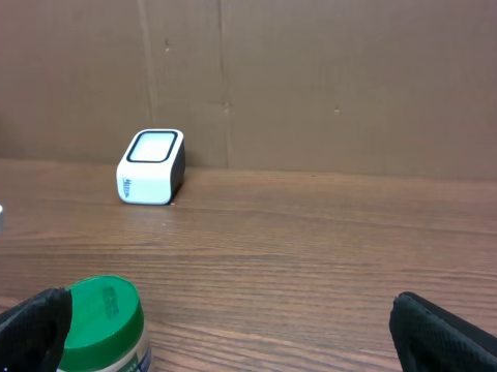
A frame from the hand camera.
Operator: Is the green-lidded jar less than 10 centimetres from the gripper's fingertips? Return a boolean.
Robot: False
